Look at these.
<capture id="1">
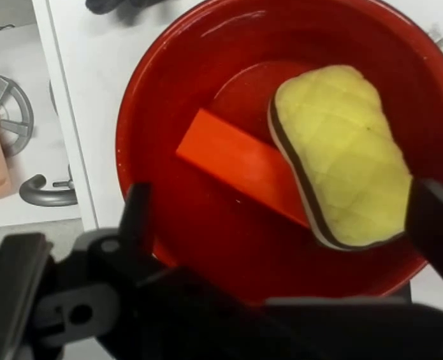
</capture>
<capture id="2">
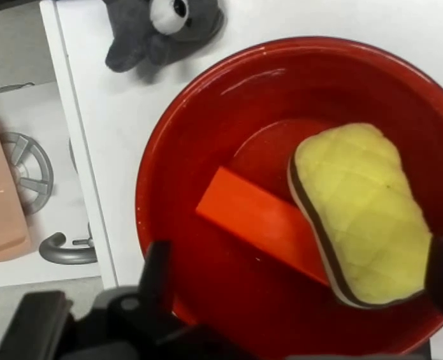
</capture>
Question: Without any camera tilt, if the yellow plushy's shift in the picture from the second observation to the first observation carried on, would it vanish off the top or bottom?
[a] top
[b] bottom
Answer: [a]

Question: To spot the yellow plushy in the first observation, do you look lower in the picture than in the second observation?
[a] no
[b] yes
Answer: [a]

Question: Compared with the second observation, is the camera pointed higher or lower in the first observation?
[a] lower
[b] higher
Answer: [a]

